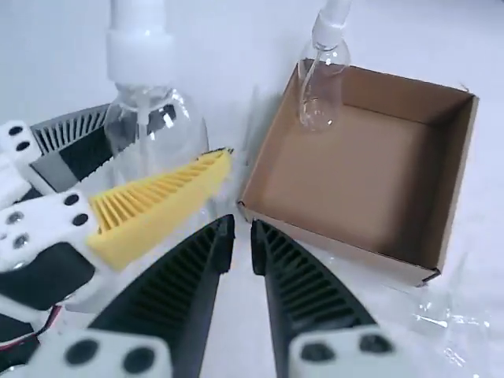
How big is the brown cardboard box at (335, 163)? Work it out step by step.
Real size: about 15.8 cm
Edges: (262, 147), (457, 192)
Size in the image = sqrt((457 - 262)^2 + (192 - 147)^2) = 200 px
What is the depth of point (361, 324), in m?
0.09
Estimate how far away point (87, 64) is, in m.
0.46
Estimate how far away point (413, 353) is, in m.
0.27
